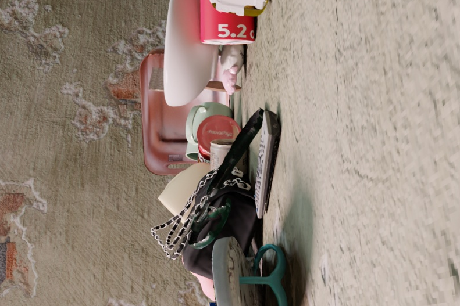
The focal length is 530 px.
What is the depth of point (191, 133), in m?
0.95
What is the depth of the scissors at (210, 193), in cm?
52.5
